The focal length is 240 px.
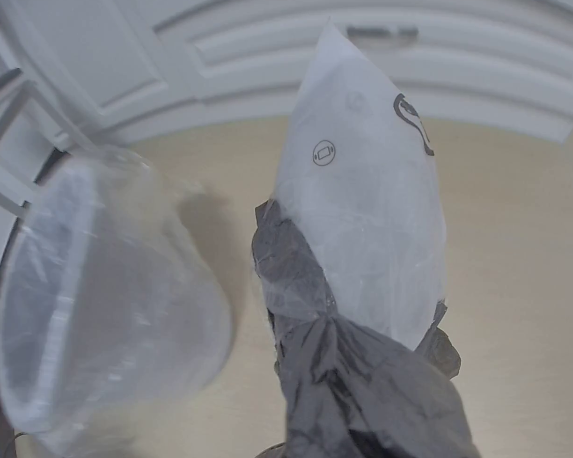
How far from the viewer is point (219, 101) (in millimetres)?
540

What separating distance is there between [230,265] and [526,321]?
44.4cm

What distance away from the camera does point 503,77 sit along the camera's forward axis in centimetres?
27.0

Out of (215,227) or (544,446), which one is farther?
(215,227)

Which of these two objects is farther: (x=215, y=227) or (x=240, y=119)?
(x=240, y=119)

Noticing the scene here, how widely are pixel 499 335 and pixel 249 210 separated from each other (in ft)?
1.398

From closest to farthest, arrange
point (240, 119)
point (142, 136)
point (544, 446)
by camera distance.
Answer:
point (544, 446) < point (240, 119) < point (142, 136)

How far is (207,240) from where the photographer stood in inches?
16.91

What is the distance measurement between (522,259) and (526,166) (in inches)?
7.83

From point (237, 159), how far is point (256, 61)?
0.191 metres

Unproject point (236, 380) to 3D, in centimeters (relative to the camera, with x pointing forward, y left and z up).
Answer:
(29.6, 7.8, -20.1)

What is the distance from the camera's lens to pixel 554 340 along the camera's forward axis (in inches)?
6.71

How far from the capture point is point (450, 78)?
321 millimetres

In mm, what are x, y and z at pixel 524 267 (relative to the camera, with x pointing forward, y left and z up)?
(232, -328, -41)

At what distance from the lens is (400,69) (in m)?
0.349

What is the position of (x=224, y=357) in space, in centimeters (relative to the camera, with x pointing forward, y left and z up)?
(31.3, 9.4, -17.4)

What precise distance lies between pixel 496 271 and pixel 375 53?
0.388 meters

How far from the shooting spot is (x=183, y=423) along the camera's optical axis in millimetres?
287

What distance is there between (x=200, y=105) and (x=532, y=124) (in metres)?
0.716

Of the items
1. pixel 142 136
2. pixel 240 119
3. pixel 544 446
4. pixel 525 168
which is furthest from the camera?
pixel 142 136

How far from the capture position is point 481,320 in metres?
0.225

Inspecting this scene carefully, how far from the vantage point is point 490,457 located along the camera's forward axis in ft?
0.452
